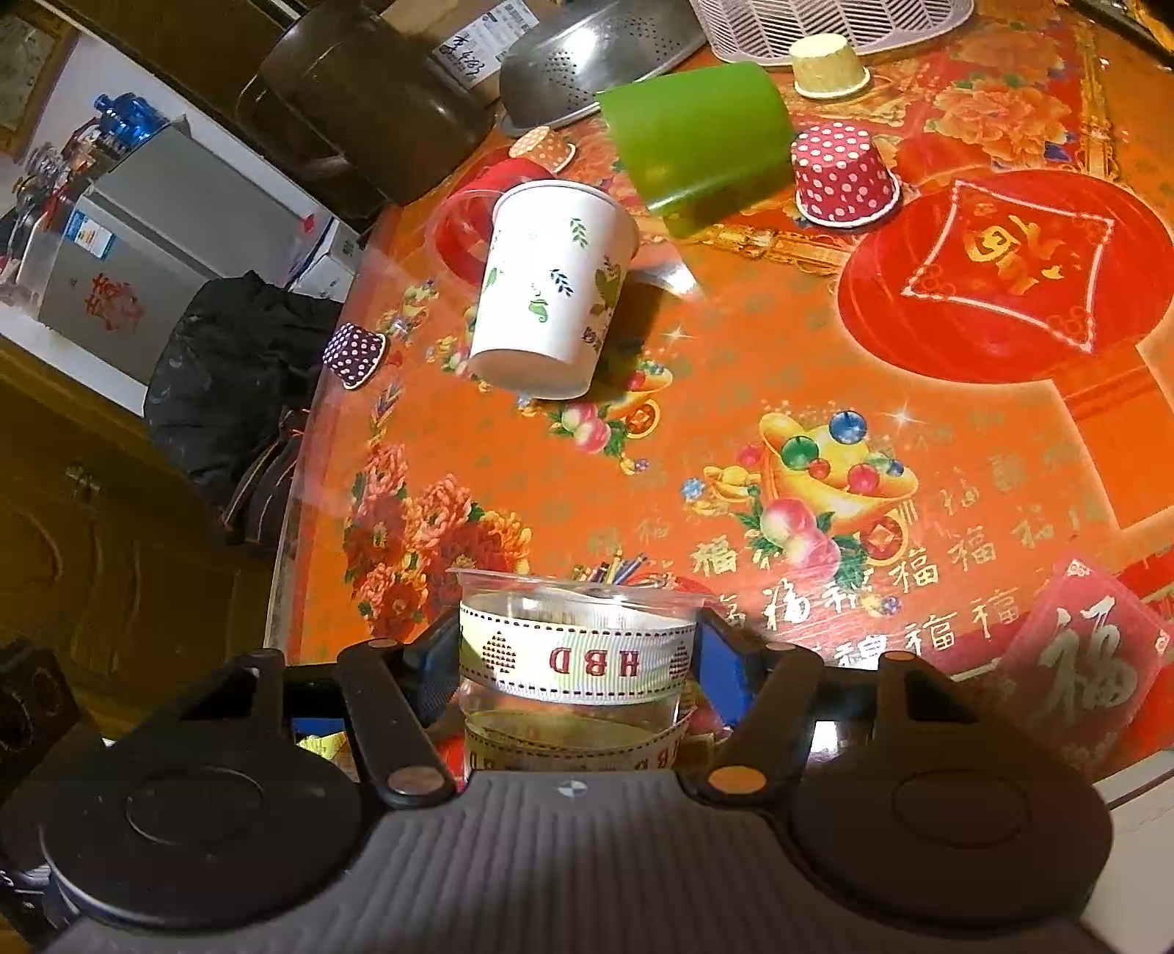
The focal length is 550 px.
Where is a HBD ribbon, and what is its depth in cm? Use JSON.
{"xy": [519, 657], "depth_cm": 10.9}
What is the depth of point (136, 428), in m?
1.329
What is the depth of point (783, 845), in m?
0.045
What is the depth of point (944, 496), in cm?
14.2
